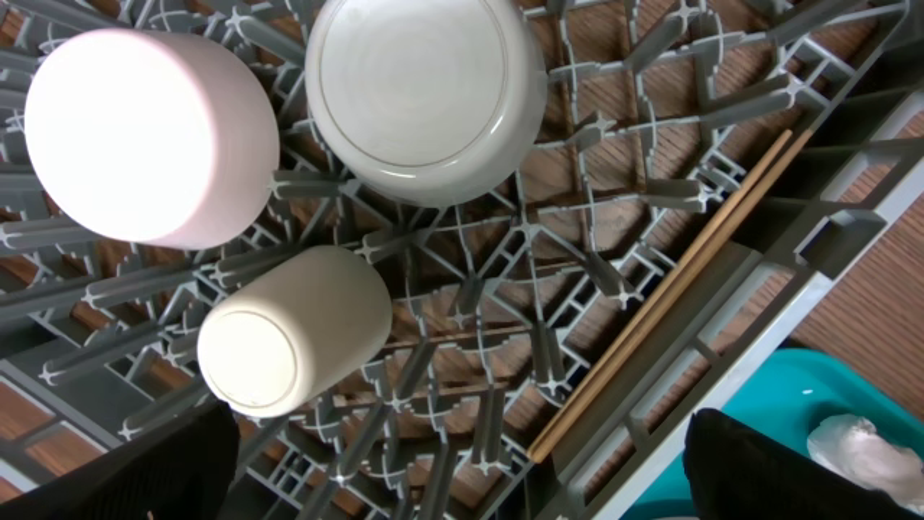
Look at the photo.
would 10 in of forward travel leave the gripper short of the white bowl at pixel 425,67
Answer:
No.
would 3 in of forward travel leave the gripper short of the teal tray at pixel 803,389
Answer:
Yes.
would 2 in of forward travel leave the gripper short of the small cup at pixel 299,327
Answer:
Yes.
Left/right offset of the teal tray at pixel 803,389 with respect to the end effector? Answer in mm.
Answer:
Close to 215 mm right.
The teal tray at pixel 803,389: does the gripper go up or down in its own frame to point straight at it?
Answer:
In the tool frame, the vertical direction toward the teal tray at pixel 803,389 is down.
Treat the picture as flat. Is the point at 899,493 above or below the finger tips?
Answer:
The point at 899,493 appears below the finger tips in the picture.
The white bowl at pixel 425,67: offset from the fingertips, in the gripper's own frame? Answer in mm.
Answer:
Shift 16 mm left, 59 mm up and 143 mm forward.
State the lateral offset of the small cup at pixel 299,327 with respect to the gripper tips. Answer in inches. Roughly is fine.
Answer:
Should be 3 in left.
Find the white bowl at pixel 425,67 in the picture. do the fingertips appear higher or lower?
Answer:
In the picture, the fingertips appear lower than the white bowl at pixel 425,67.
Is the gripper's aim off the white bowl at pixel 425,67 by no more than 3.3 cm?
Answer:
No.
